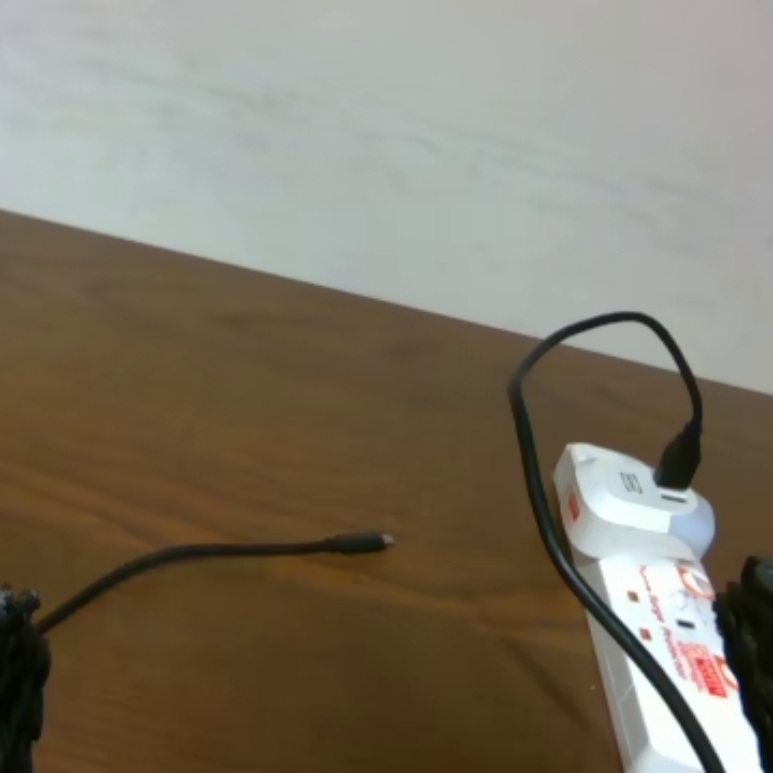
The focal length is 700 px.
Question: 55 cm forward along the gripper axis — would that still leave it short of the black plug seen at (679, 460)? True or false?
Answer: false

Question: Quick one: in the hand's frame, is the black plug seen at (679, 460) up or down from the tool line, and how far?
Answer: down 10.9 cm

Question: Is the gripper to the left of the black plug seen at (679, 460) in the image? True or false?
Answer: true

